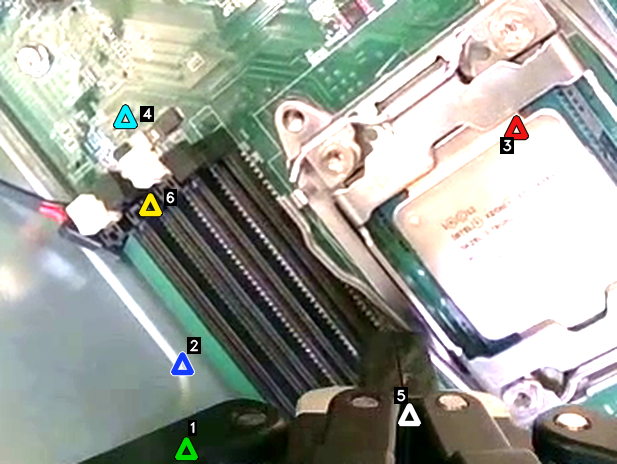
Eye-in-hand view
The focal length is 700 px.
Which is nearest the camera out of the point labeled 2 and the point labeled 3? the point labeled 3
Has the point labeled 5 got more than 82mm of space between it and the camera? yes
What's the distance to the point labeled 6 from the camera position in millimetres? 168mm
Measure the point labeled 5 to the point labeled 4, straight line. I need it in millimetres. 103mm
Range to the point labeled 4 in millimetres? 177mm
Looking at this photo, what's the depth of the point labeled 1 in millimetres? 101mm
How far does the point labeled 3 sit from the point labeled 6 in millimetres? 86mm
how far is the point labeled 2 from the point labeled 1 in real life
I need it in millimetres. 92mm
